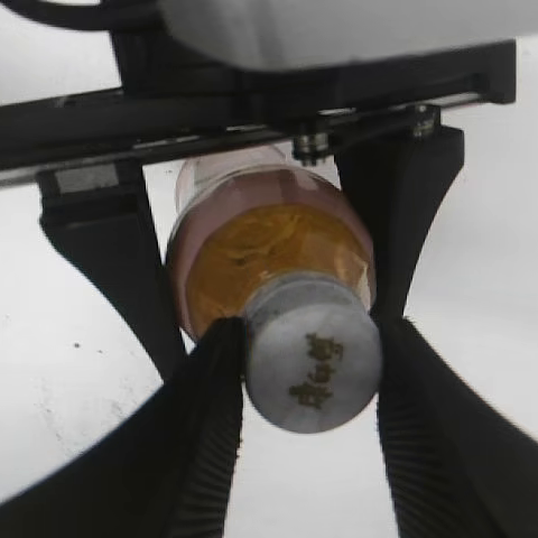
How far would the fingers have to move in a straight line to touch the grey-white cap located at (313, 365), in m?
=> 0.017 m
